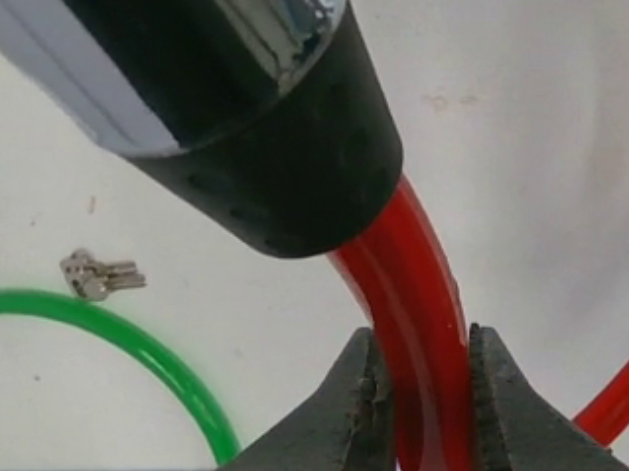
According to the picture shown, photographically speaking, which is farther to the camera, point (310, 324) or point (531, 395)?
point (310, 324)

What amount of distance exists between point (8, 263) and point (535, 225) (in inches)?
10.69

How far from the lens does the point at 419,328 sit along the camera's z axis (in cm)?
10.7

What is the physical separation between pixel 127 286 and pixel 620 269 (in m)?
0.236

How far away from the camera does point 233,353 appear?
39.0 cm

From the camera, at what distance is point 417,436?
12.1cm

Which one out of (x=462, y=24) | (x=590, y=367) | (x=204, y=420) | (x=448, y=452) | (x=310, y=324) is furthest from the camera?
(x=204, y=420)

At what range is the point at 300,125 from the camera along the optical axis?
66mm

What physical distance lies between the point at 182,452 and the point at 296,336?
0.354 ft

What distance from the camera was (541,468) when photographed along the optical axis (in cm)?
7.7

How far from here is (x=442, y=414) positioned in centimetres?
11.7

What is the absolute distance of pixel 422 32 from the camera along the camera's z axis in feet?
0.974

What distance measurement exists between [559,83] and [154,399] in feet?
0.867

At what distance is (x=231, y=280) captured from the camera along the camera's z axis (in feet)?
1.227

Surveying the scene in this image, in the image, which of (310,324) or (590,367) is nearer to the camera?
(590,367)

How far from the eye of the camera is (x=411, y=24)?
0.298m

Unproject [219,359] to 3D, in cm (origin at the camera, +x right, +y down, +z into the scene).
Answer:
(-4.6, 6.2, 39.5)

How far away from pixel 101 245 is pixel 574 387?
23.5cm

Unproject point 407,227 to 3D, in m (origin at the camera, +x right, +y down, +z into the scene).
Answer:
(0.012, -0.001, 0.098)

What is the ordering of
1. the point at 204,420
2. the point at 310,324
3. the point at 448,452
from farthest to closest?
the point at 204,420
the point at 310,324
the point at 448,452

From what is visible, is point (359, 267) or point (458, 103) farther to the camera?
point (458, 103)

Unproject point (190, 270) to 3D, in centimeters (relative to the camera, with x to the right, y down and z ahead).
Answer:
(-5.8, 1.7, 38.2)

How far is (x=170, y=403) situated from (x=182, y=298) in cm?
6.4
